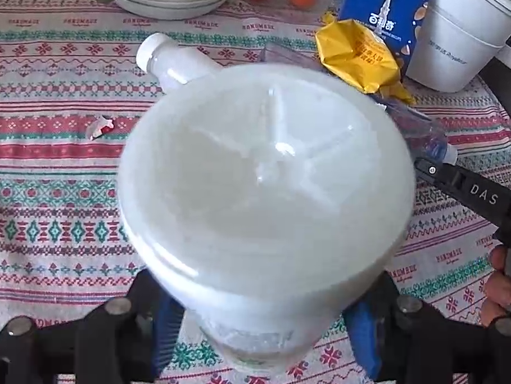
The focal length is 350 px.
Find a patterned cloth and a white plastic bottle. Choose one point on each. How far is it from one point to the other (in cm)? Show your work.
Patterned cloth: pixel (6, 202), depth ≈ 20.6 cm
White plastic bottle: pixel (162, 58), depth ≈ 27.6 cm
Difference in the image plane ≈ 15.9 cm
Depth difference = 27.6 - 20.6 = 7.0 cm
Distance = √(difference in the image plane² + depth difference²) = √(15.9² + 7.0²) = 17.4 cm
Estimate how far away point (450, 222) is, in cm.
32.9
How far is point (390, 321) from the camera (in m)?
0.076
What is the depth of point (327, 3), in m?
0.465
